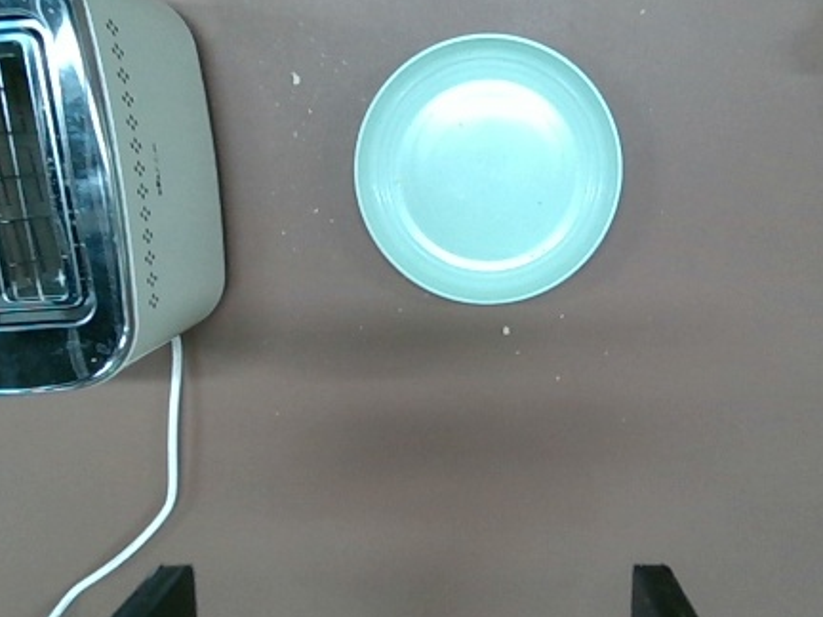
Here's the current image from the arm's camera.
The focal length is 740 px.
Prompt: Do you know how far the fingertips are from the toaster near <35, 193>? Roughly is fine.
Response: ~37 centimeters.

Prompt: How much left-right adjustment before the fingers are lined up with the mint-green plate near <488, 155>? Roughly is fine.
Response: 3 centimeters right.

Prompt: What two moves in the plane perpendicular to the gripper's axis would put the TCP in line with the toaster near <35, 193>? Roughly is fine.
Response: 24 centimeters left, 10 centimeters up.

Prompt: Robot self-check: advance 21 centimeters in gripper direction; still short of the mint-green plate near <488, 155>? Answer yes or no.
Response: Yes.

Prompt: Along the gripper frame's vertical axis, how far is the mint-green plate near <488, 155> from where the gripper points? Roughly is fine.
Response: 14 centimeters up.

